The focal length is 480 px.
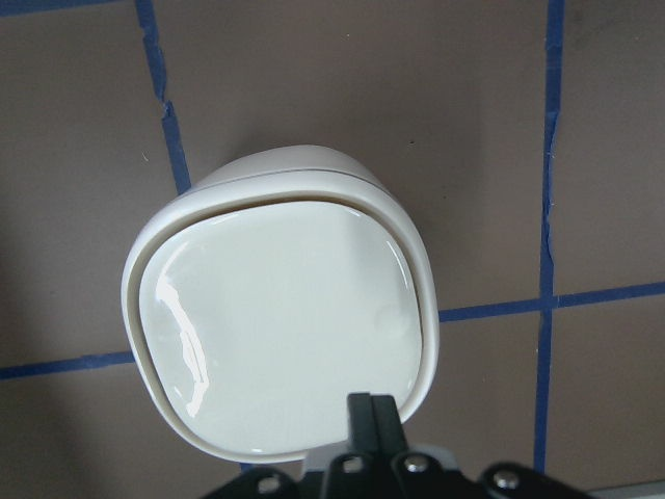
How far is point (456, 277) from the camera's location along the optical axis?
33.9 centimetres

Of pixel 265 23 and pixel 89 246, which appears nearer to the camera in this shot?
pixel 265 23

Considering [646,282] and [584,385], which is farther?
[584,385]

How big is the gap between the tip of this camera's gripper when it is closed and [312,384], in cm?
5.0

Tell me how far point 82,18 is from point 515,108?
10.39 inches

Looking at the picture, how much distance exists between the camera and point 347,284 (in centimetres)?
18.9

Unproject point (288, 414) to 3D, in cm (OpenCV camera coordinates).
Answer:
(-2.2, 7.4, 21.0)

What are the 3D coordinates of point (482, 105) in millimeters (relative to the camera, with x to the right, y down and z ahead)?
(90, -88, 300)

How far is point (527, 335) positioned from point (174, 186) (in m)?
0.272

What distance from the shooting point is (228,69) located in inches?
11.30

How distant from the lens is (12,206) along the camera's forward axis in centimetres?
31.1

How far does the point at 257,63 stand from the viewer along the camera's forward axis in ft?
0.940

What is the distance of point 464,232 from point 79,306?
0.273 m

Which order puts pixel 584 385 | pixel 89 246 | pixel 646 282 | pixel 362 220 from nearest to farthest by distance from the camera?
pixel 362 220 < pixel 89 246 < pixel 646 282 < pixel 584 385

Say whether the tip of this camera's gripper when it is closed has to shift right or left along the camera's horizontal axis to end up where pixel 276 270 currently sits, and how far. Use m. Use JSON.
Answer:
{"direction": "left", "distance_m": 0.035}

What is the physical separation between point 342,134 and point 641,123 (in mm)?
193

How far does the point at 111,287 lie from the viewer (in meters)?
0.333

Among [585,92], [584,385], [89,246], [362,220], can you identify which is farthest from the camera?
[584,385]

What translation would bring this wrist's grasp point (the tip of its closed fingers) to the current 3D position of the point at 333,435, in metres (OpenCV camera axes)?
(-0.013, 0.025, 0.057)

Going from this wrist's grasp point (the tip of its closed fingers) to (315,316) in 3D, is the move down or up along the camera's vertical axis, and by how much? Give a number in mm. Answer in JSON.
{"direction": "up", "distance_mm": 32}

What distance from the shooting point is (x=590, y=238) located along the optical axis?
33.3 centimetres

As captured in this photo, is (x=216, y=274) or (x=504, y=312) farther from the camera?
(x=504, y=312)

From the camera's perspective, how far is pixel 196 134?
0.299 meters

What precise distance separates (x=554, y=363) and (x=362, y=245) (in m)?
0.257

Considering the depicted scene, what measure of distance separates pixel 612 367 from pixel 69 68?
431mm

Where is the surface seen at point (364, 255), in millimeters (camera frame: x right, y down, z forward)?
(10, 3, 185)

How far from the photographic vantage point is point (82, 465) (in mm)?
385
